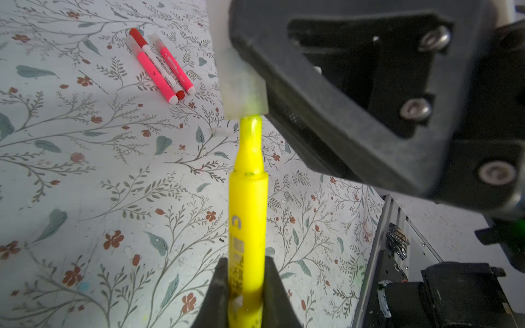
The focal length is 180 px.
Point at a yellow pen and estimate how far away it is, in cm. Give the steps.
Location: (248, 176)
Edges: (229, 221), (266, 222)
Size in pixels = sqrt((266 - 229)**2 + (222 - 221)**2) = 37 px
Actual size ~ 1.3 cm
Depth = focal length * actual size / size in pixels = 180 * 1.3 / 37 = 6.3 cm
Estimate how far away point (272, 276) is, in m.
0.071
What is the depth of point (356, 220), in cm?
40.2
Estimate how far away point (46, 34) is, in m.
0.249
